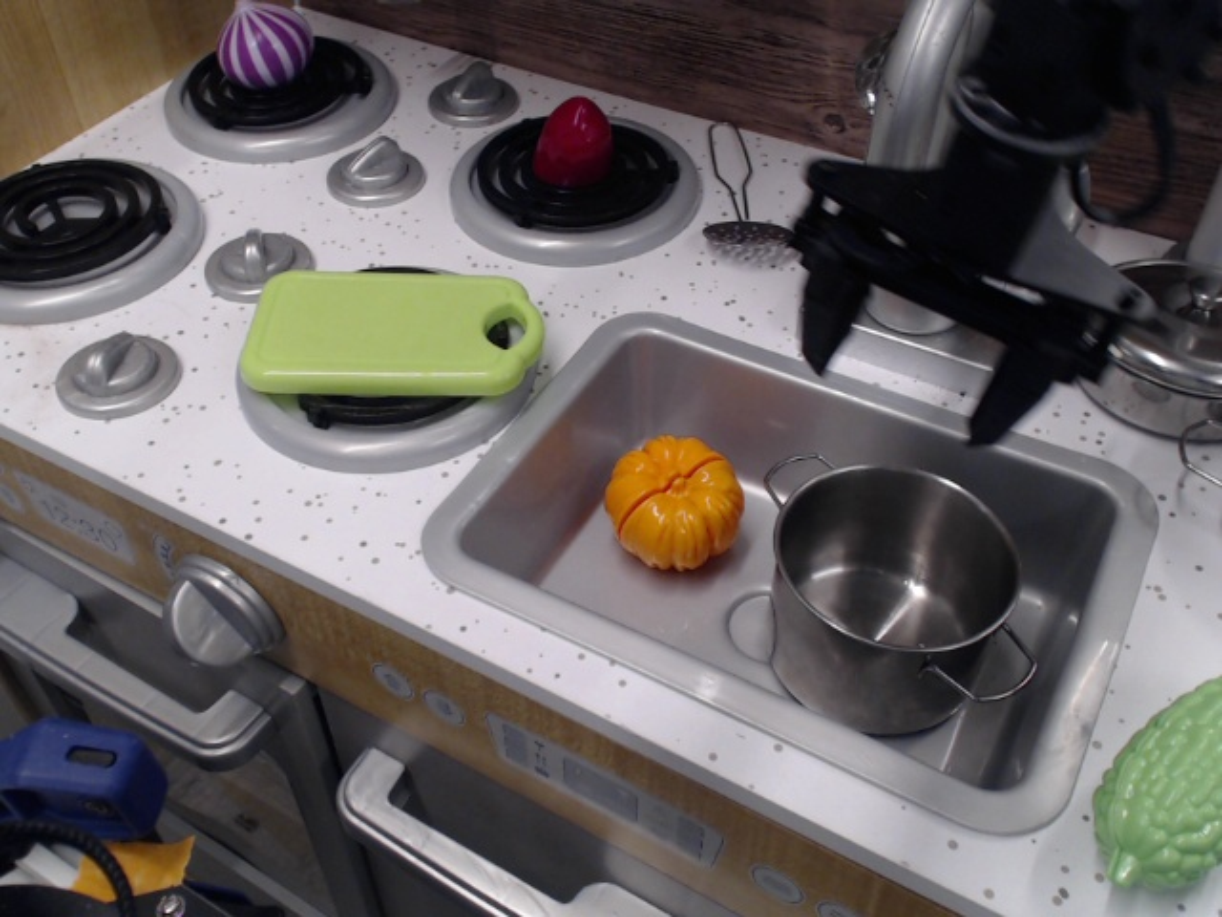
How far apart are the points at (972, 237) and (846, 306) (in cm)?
5.5
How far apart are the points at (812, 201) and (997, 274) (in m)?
0.059
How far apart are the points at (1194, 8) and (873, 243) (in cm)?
11.1
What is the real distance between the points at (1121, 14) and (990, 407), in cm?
12.6
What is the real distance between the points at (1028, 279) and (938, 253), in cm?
2.5
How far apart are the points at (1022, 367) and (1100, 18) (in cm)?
10.6
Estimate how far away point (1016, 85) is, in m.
0.281
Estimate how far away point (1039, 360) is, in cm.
33.0
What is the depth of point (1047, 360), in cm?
32.8
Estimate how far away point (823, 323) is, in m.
0.363
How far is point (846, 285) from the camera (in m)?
0.347
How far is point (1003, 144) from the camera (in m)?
0.283
